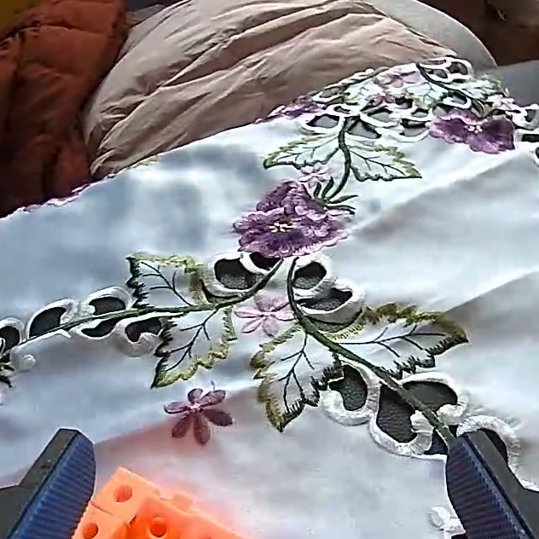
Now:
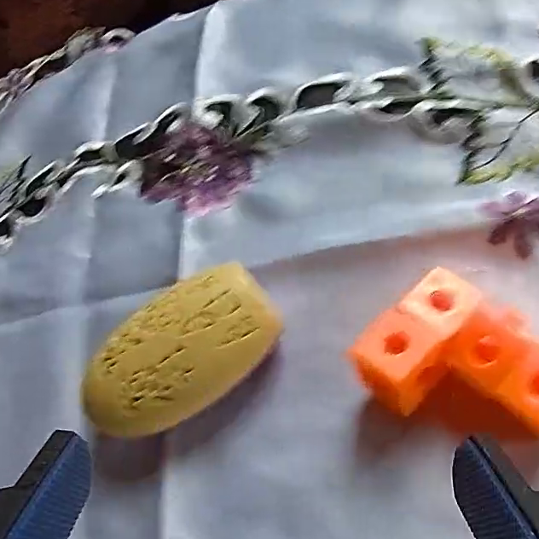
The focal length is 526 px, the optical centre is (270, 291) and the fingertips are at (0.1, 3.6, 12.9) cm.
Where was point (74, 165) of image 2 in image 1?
out of view
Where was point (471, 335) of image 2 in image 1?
[146, 517]
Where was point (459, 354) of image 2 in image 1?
[140, 532]
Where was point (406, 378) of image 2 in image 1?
out of view
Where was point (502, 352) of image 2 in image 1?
[170, 527]
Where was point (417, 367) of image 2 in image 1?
out of view
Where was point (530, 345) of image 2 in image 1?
[192, 518]
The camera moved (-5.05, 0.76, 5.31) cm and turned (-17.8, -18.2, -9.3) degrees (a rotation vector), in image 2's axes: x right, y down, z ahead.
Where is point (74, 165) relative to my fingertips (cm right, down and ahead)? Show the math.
Match in image 1: out of view, so can't triangulate
Depth ≈ 26.8 cm
Right of the camera ≈ -10.7 cm
Down from the camera ≈ -6.9 cm
From the fingertips = (right, down, depth) − fingertips = (-10.7, -6.9, 26.8) − (0.1, 3.6, 12.9) = (-10.8, -10.5, 13.9) cm
Between the fingers? no
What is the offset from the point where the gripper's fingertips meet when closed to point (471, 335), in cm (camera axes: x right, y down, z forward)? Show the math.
Match in image 1: (146, 517)
Lens distortion: too large to triangulate
Depth ≈ 14.2 cm
Right of the camera ≈ 5.7 cm
Down from the camera ≈ 1.3 cm
From the fingertips = (right, down, depth) − fingertips = (5.7, 1.3, 14.2) − (0.1, 3.6, 12.9) = (5.6, -2.3, 1.3) cm
Between the fingers? no
